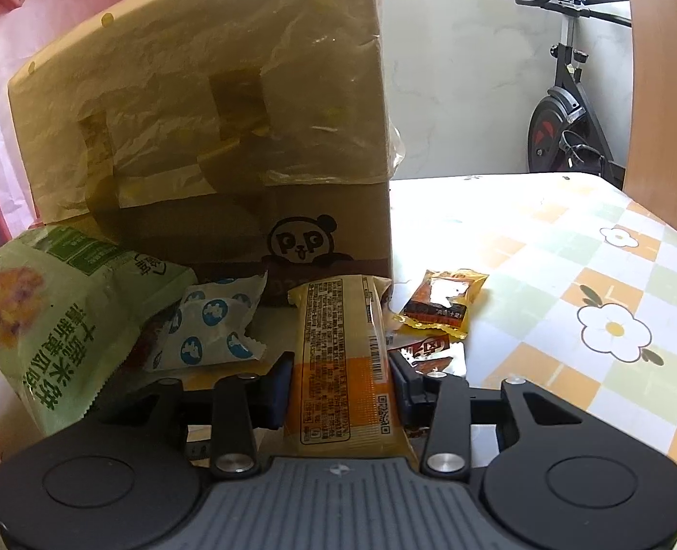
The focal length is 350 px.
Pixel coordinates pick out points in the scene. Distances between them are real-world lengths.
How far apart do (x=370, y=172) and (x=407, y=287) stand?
9.3 centimetres

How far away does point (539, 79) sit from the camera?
1.209 metres

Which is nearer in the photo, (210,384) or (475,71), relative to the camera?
(210,384)

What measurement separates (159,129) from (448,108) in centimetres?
147.3

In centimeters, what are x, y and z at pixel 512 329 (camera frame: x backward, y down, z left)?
(-19.3, 3.2, -10.3)

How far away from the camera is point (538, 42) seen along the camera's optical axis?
3.673ft

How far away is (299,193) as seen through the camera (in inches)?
7.55

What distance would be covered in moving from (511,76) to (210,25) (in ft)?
5.062

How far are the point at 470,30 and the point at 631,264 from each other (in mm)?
1423

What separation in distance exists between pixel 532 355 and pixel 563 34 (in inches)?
49.63

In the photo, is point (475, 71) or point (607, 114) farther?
point (475, 71)

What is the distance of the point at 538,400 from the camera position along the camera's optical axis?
0.074 meters

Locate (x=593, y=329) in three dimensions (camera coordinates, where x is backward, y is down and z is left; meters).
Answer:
(-0.177, 0.034, -0.155)

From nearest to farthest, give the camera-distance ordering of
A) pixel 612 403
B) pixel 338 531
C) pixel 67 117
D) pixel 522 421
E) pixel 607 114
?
pixel 338 531
pixel 522 421
pixel 612 403
pixel 67 117
pixel 607 114

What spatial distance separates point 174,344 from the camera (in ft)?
0.635

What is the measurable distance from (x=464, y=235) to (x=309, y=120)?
0.181 metres

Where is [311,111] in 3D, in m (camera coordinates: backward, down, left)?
(-0.164, -0.081, 0.013)

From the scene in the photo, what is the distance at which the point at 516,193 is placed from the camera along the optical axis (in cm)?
35.9

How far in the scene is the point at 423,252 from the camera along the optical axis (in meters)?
0.279

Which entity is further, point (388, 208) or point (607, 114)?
point (607, 114)

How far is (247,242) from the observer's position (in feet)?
0.700

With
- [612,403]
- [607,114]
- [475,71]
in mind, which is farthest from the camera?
[475,71]

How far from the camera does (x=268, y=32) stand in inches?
5.60
